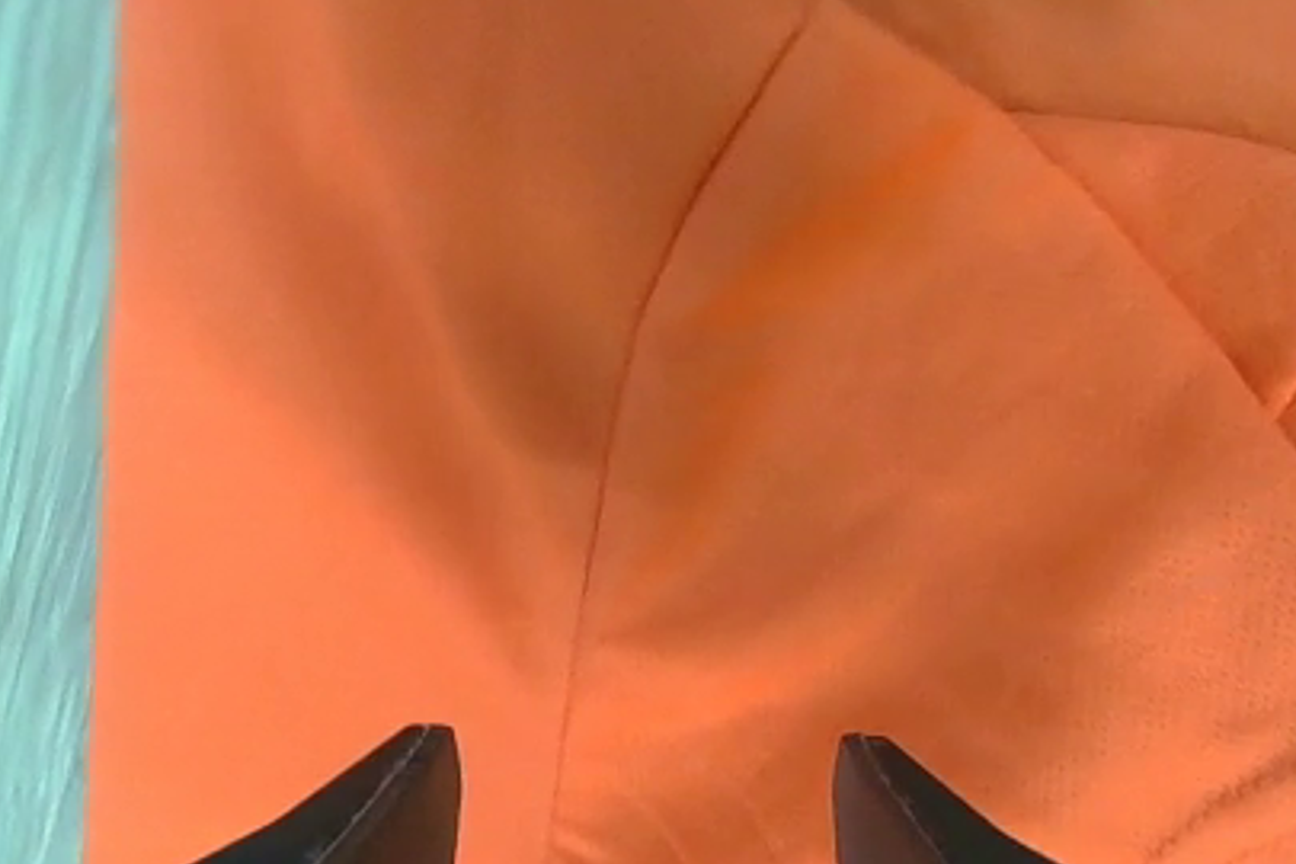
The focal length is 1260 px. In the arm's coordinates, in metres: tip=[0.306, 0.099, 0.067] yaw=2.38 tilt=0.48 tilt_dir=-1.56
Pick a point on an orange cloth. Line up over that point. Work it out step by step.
Orange cloth: at (734, 308)
Where the gripper would land: (768, 564)
Offset right in the picture: about -0.006 m
Offset up in the picture: about 0.040 m
Picture right, in the arm's axes = (cos(yaw), sin(yaw)) = (cos(2.38), sin(2.38)) = (-0.724, 0.690)
Picture up, in the arm's axes = (-sin(yaw), cos(yaw)) = (-0.690, -0.724)
Move = offset right * picture right + offset up * picture up = -0.006 * (-0.724, 0.690) + 0.040 * (-0.690, -0.724) = (-0.023, -0.033) m
Target = tip + move = (0.306, 0.099) + (-0.023, -0.033) = (0.283, 0.066) m
Distance to move = sqrt((-0.023)^2 + (-0.033)^2) = 0.040 m
Lined up already (within 0.02 m)? 0.040 >= 0.02, so no
